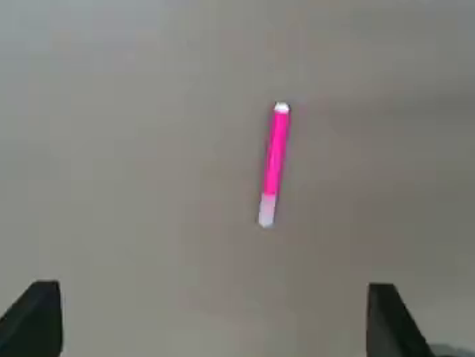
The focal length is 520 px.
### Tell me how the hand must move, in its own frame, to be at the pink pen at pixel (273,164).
right 3.0 centimeters / down 3.9 centimeters / forward 37.6 centimeters

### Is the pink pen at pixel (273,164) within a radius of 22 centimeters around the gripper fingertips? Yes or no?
no

